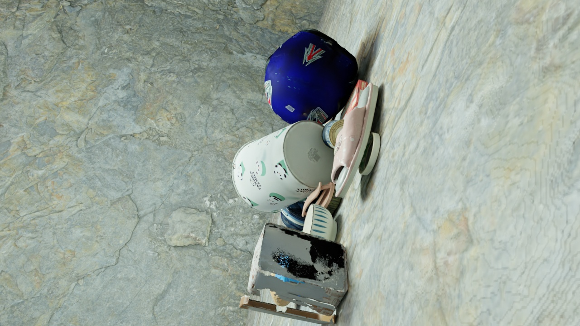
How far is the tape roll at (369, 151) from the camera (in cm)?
82.3
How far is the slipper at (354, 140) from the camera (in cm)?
85.8
